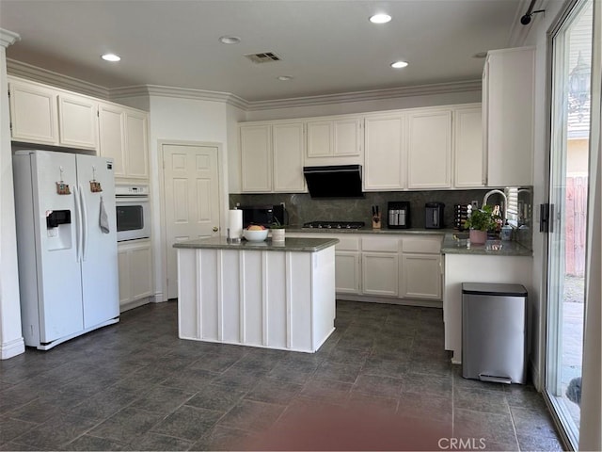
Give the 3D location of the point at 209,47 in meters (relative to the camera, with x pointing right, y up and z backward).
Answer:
(-0.85, 1.65, -3.78)

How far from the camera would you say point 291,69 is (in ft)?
14.6

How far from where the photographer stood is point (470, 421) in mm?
2352

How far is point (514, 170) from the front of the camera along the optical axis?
9.90ft

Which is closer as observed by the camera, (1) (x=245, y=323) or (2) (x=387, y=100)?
(1) (x=245, y=323)

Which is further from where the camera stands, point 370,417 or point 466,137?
point 466,137

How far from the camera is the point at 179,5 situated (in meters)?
2.96

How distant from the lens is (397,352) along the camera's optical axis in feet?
11.3

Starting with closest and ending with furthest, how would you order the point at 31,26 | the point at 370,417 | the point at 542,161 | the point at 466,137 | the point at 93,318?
the point at 370,417, the point at 542,161, the point at 31,26, the point at 93,318, the point at 466,137

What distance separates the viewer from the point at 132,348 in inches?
141

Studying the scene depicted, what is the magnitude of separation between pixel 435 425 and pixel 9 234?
363 cm

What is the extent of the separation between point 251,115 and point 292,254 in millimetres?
3327

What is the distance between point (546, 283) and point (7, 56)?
5011 mm

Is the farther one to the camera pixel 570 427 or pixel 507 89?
pixel 507 89

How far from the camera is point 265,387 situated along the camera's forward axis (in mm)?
2832

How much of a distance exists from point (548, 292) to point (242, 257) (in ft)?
7.55

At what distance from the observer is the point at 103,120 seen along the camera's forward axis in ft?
14.5

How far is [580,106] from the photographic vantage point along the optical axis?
2045mm

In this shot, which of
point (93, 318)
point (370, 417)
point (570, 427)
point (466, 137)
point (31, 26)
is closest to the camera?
point (370, 417)

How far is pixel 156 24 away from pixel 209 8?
0.54m

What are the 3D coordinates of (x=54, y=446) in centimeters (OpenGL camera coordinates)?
(-131, -117, -217)

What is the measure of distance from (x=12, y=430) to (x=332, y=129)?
4.38m

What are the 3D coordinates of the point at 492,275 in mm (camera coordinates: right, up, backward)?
(1428, -368, -3045)
